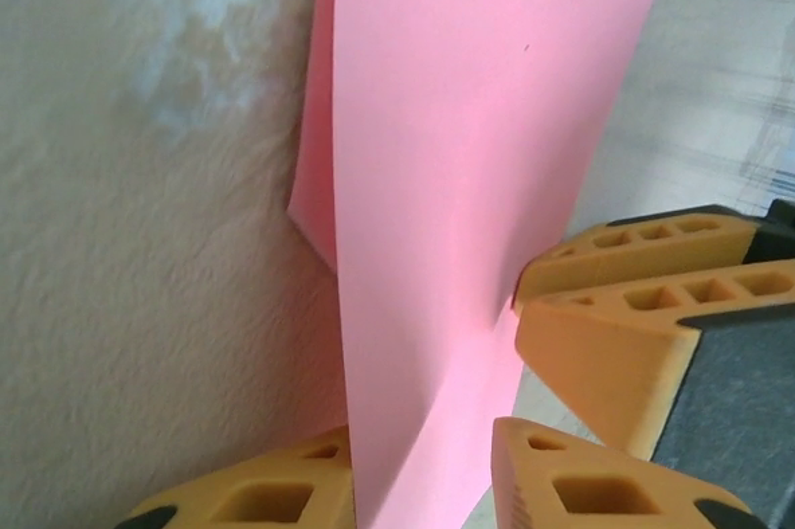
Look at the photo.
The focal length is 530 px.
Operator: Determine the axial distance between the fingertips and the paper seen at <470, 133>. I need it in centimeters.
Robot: The forward distance from the fingertips along the tool axis to the paper seen at <470, 133> is 2.7 centimeters.
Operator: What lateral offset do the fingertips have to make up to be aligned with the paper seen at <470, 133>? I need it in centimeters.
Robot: Compared with the fingertips, the paper seen at <470, 133> sits off to the side by 0.7 centimeters to the right.
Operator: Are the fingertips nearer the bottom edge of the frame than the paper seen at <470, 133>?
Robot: Yes.
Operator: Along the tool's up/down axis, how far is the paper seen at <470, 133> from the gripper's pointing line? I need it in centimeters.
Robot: Aligning the fingers with the paper seen at <470, 133>, as seen in the wrist camera, takes a vertical move of 4.9 centimeters up.
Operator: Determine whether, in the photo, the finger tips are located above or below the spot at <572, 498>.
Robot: The finger tips appear above the spot at <572, 498> in the photo.
